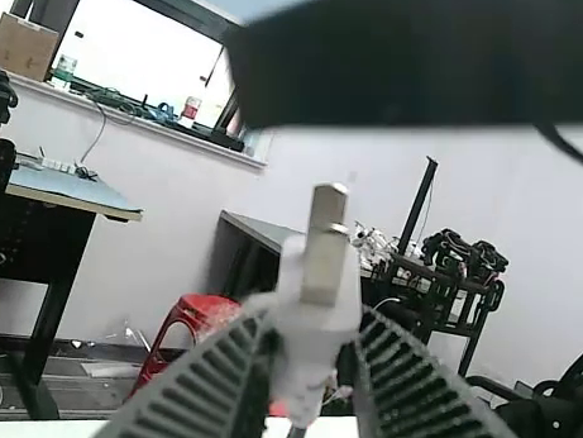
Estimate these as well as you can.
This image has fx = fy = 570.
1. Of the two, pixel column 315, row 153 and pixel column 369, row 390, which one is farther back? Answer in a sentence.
Pixel column 315, row 153 is the farther one.
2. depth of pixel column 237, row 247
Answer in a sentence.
It's about 176 centimeters away.
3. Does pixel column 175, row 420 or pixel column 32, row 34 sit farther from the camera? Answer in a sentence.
It would be pixel column 32, row 34.
